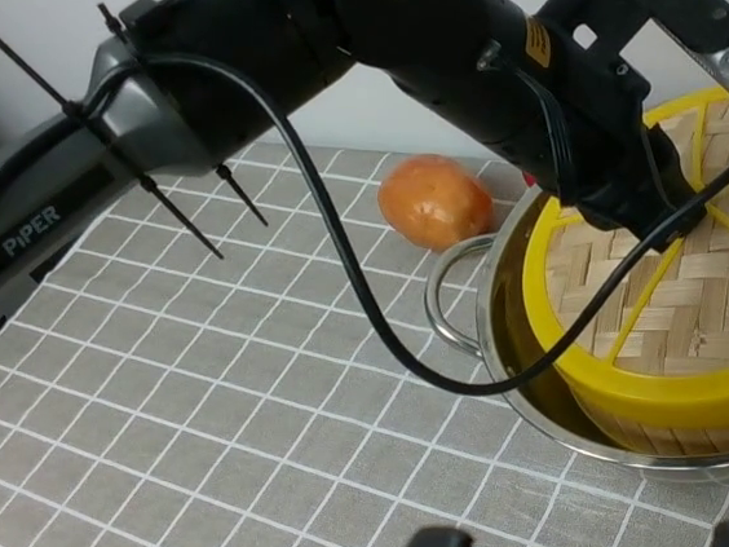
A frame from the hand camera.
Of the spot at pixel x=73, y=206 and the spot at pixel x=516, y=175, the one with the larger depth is the spot at pixel x=516, y=175.
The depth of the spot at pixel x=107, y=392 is 88 cm.
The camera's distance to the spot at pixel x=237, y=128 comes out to 42 cm.
